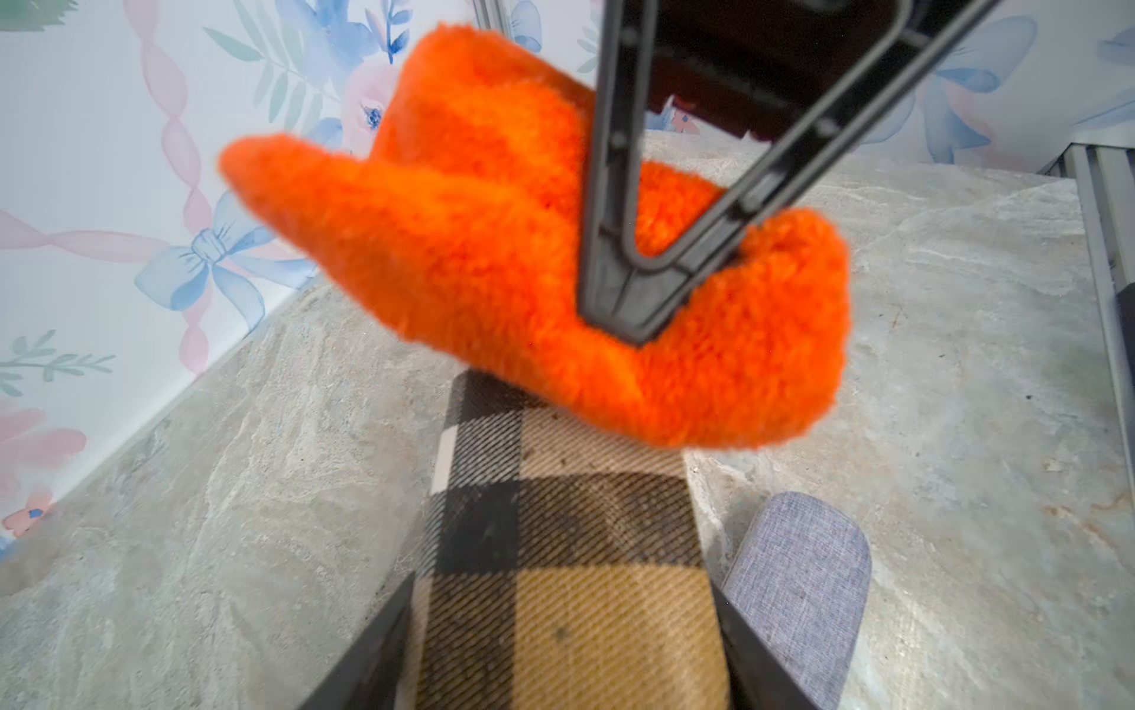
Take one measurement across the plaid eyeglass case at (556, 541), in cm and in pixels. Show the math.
True size ≈ 5.3 cm
Edge pixels: (430, 541), (699, 541)
Size in the image = 699 − 430 = 269 px
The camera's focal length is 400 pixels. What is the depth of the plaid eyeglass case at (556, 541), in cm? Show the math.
Distance from the camera = focal length × true size / size in the image = 400 × 5.3 / 269 = 7.9 cm
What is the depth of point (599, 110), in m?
0.073
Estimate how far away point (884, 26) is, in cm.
6.3
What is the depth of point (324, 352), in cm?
41.3
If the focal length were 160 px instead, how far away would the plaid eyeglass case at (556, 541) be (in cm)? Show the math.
Distance from the camera = focal length × true size / size in the image = 160 × 5.3 / 269 = 3.2 cm
